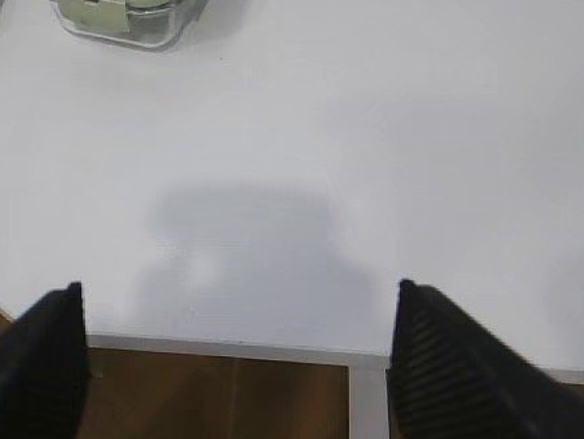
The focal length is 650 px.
Which is closer to where the photo was taken from, the spot at x=160, y=255 or the spot at x=60, y=110? Answer in JSON. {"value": "spot at x=160, y=255"}
Along the viewing direction, how far away is the spot at x=195, y=243? Give it in centimetres. Answer in JSON. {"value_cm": 35.2}
What is the distance between the spot at x=60, y=110 and the spot at x=195, y=243, measured point to point? Give it in centimetres. Answer in JSON. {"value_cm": 13.3}
What's the length of the vector from the spot at x=346, y=334 to the spot at x=160, y=255? Give it in centimetres. Answer in JSON. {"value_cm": 10.5}
